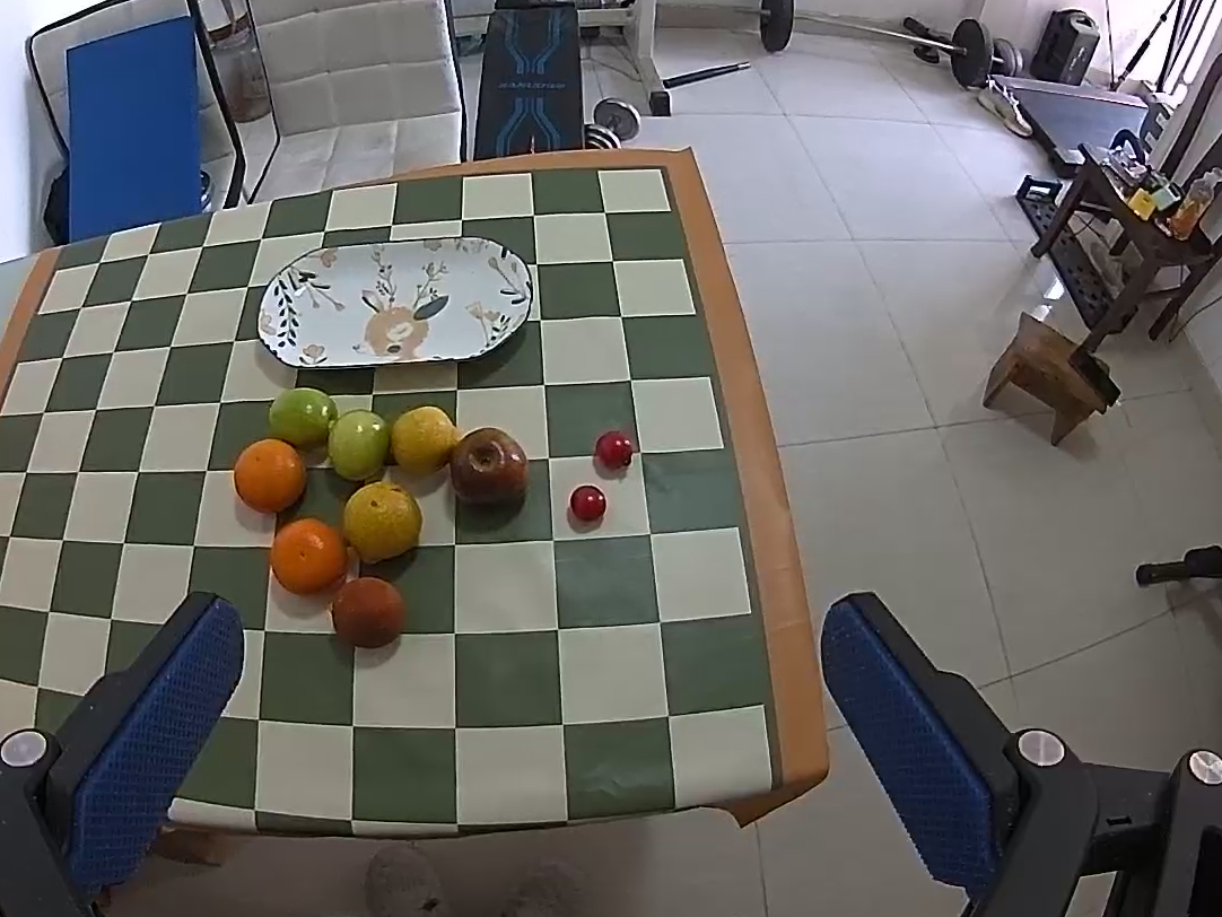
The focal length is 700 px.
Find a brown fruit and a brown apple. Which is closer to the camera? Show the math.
Brown fruit: pixel (369, 607), depth ≈ 49.8 cm
Brown apple: pixel (489, 469), depth ≈ 55.0 cm
Depths: 49.8 < 55.0
Answer: brown fruit
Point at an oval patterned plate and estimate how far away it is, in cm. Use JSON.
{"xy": [433, 296], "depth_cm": 71.0}
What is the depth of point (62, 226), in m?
1.23
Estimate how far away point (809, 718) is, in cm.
47.9
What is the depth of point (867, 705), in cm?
9.5
